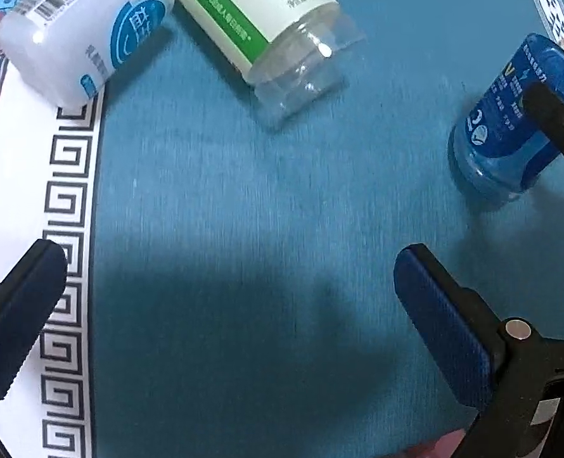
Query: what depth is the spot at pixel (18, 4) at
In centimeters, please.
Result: 11.9 cm
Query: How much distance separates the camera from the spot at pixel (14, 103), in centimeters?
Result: 16.6 cm
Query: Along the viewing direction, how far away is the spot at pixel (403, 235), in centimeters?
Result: 21.7 cm
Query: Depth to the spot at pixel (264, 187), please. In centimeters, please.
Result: 19.9 cm
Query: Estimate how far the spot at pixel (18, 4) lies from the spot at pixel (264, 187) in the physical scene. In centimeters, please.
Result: 14.9 cm
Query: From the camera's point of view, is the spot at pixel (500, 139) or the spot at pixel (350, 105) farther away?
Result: The spot at pixel (350, 105)
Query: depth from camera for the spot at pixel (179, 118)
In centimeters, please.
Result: 19.1 cm
